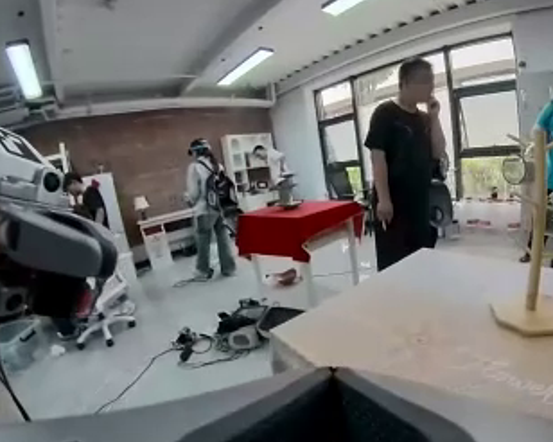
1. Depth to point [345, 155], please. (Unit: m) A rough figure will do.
Point [345, 155] sits about 4.68 m away.
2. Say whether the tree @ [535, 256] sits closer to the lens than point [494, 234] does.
Yep
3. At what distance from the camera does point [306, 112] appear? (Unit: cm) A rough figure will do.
It's about 491 cm away.
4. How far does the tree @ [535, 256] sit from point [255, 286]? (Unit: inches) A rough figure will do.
The distance is about 102 in.
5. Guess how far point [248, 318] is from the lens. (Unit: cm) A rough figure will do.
188 cm from the camera.
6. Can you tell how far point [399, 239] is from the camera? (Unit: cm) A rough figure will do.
Roughly 140 cm from the viewpoint.
